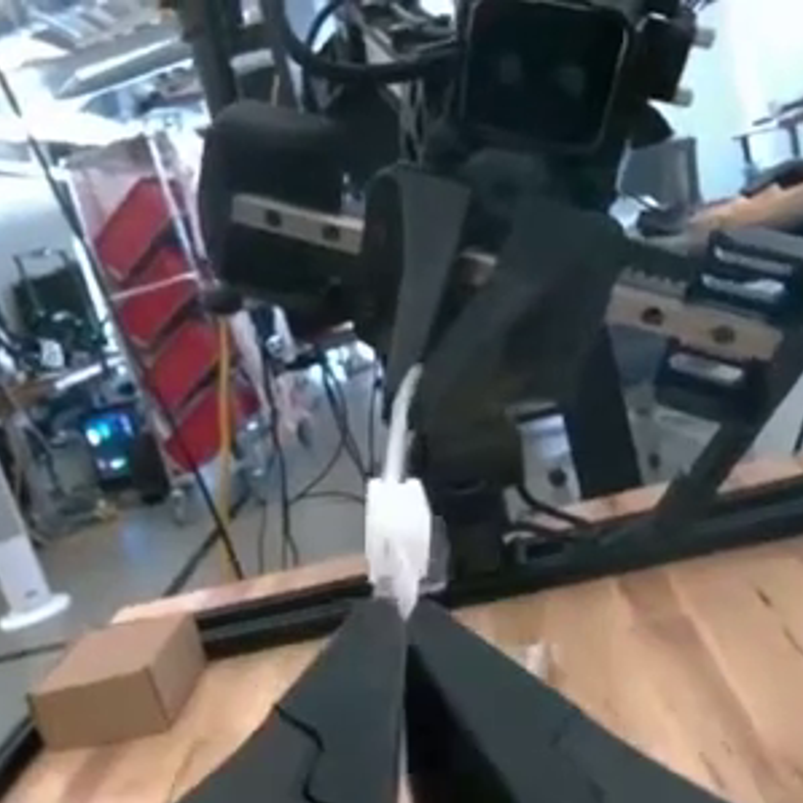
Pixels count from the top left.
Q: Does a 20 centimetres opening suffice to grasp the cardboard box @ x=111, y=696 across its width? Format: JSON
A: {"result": true}
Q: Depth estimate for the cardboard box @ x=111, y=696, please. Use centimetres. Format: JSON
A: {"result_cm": 64.6}
